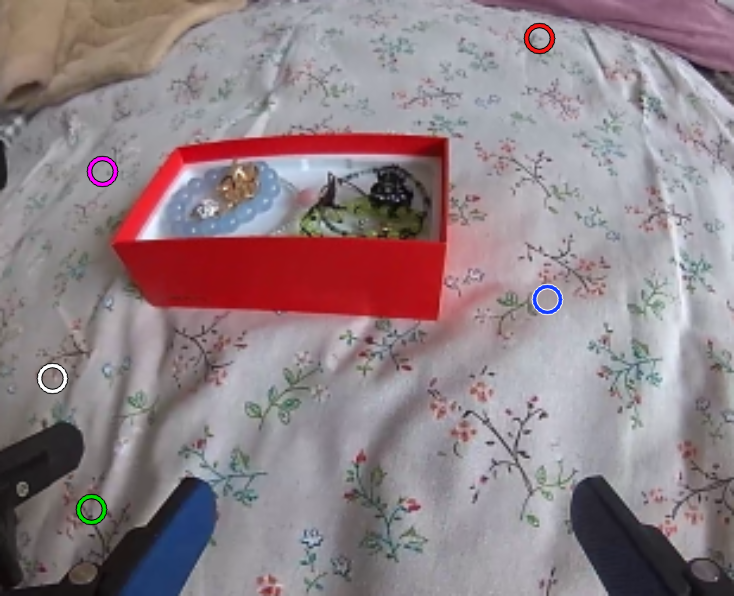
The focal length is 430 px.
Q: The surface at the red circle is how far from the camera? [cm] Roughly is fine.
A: 37 cm.
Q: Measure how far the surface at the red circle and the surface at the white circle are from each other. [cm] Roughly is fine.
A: 53 cm.
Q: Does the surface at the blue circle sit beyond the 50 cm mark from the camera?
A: No.
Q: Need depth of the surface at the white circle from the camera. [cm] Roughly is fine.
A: 22 cm.
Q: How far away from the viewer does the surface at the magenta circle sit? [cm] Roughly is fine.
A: 36 cm.
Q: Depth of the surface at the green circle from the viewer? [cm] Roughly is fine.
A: 17 cm.
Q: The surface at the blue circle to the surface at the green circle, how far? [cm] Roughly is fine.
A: 28 cm.
